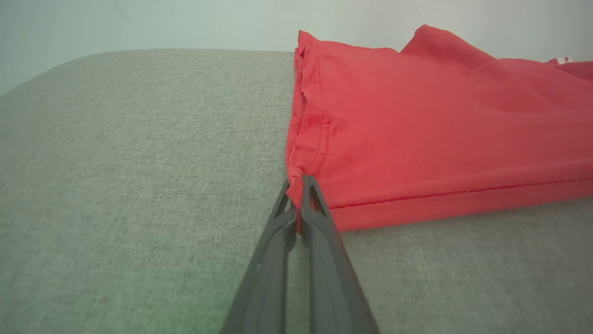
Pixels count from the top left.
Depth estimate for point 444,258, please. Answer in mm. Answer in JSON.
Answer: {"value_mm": 103}
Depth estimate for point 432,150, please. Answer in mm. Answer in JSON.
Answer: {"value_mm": 150}
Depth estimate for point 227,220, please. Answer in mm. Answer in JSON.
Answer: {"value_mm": 111}
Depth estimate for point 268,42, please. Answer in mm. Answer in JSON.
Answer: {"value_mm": 453}
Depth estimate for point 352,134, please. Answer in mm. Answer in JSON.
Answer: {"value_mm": 159}
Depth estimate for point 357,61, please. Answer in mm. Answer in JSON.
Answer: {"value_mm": 251}
